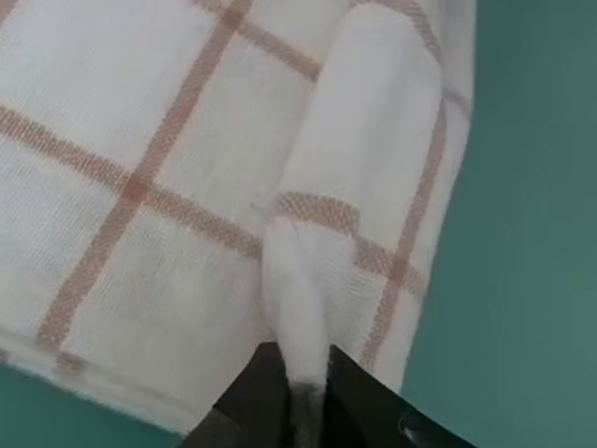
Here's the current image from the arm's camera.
- Would the strip near (81, 280) be in the half of this photo touching the neighbouring image if the neighbour went on the left?
(A) no (B) yes
- B
- If one sentence says the strip near (81, 280) is not left of centre and another says the strip near (81, 280) is not right of centre, which sentence is wrong, the first or the second?
(A) the first (B) the second
- A
- To centre the cloth near (47, 164) in the shot, which way should the camera pan, left or right?
(A) left (B) right
- A
- Would the cloth near (47, 164) be right of centre in a horizontally flipped copy of this image?
(A) yes (B) no
- A
